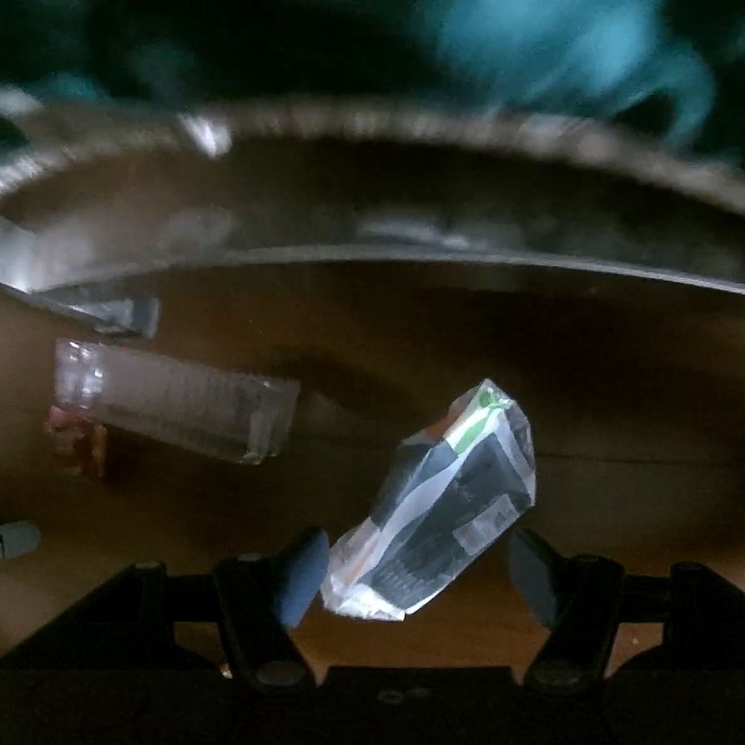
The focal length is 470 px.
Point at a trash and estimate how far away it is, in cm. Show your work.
Pixel: (460, 481)
Edge pixels: (325, 606), (525, 418)
Span in the image = sqrt((525 - 325)^2 + (606 - 418)^2) = 274 px
Actual span ≈ 12.5 cm
Distance from the camera = focal length * actual span / span in the image = 470 * 12.5 / 274 = 21.4 cm
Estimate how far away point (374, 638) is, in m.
0.237
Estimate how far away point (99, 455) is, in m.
0.250
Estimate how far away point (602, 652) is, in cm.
6.2
